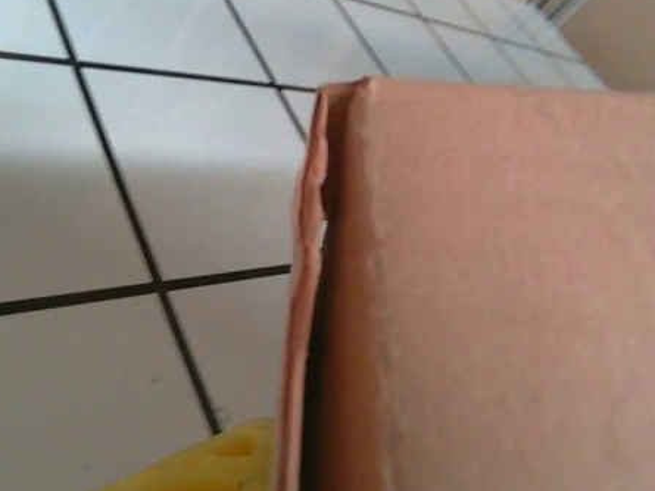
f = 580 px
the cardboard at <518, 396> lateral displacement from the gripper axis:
Right 2.2 centimetres
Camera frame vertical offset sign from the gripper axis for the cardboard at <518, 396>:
Up
